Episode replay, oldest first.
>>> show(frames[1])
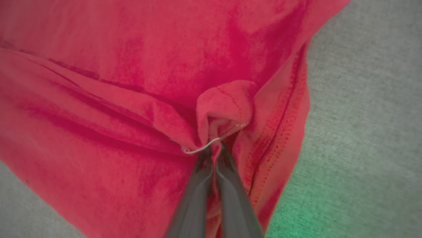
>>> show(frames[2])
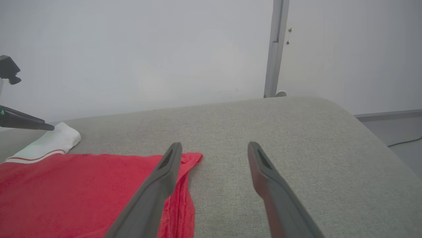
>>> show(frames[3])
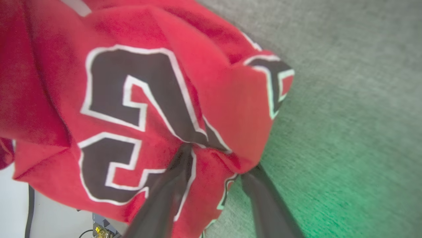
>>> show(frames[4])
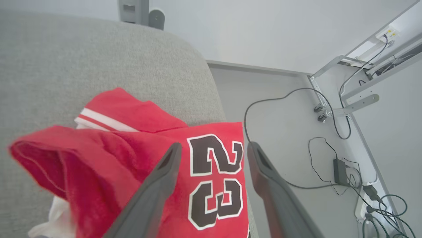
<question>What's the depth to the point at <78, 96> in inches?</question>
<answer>~8.3 inches</answer>
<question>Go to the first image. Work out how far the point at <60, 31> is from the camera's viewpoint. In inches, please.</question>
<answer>~5.0 inches</answer>
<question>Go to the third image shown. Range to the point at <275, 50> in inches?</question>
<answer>~2.7 inches</answer>
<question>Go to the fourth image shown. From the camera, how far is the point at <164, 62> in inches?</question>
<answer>~11.8 inches</answer>
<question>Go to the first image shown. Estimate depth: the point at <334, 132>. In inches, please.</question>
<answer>~3.5 inches</answer>
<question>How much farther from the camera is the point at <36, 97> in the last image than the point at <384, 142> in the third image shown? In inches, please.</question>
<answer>5.1 inches</answer>
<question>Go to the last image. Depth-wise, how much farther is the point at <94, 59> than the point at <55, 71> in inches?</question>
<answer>~1.3 inches</answer>
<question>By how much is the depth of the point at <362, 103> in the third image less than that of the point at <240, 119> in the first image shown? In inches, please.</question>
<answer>0.9 inches</answer>
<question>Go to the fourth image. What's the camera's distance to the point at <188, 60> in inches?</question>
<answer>~12.6 inches</answer>
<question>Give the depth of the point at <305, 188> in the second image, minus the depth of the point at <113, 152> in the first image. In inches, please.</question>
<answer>4.9 inches</answer>
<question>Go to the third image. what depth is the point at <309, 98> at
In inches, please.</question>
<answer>~2.6 inches</answer>
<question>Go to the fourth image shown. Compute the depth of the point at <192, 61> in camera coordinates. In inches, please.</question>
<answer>~12.7 inches</answer>
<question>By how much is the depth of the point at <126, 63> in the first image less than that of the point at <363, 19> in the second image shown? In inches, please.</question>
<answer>16.6 inches</answer>
